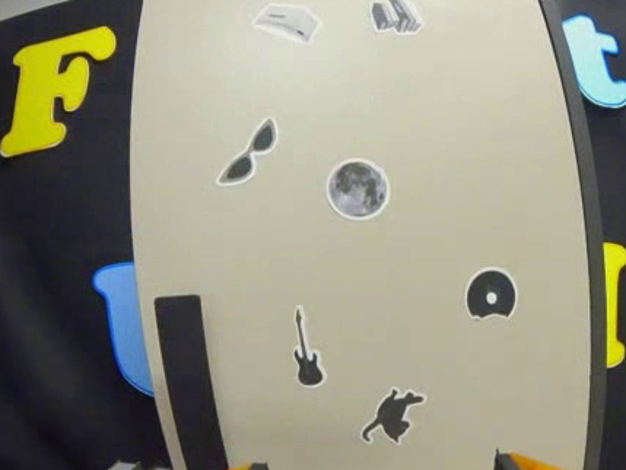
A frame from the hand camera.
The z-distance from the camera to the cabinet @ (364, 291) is 31.2 centimetres.
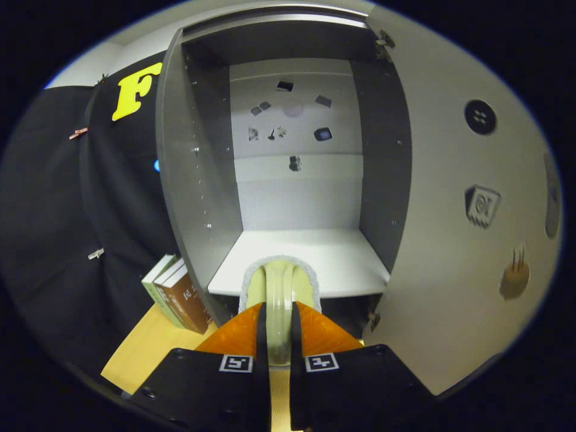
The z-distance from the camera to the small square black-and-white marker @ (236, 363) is 5.7 centimetres.
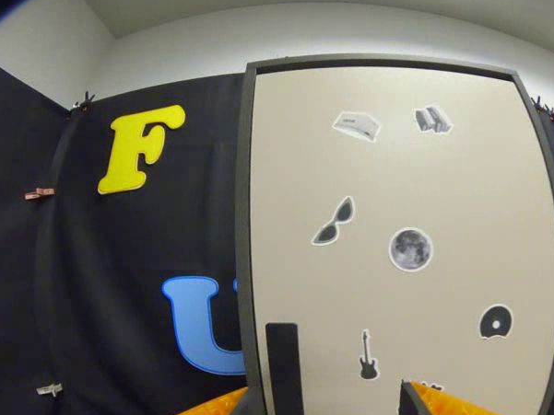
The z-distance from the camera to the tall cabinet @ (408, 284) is 24.7 centimetres.
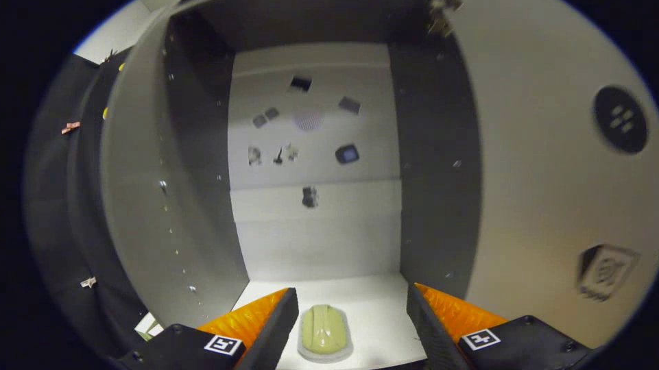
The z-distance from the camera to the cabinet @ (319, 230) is 45.9 centimetres.
